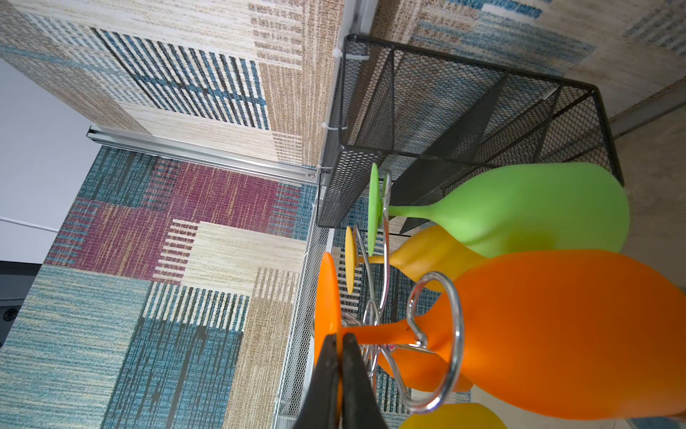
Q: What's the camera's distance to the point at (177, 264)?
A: Roughly 54.6 centimeters
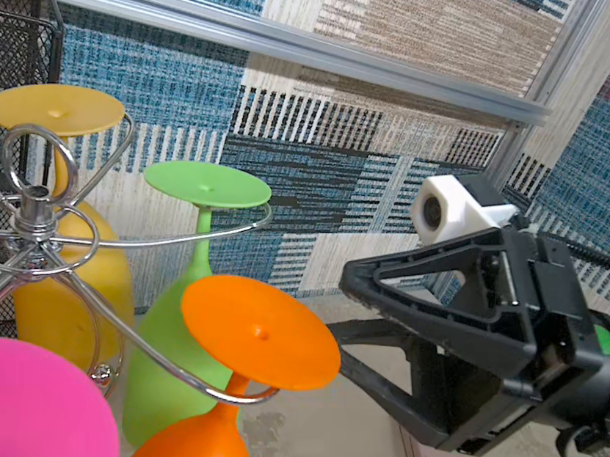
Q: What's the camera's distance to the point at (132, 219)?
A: Roughly 61.1 centimeters
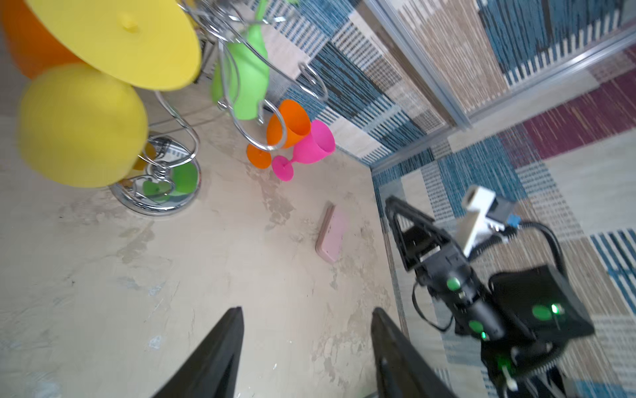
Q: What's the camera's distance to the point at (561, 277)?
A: Roughly 25.5 centimeters
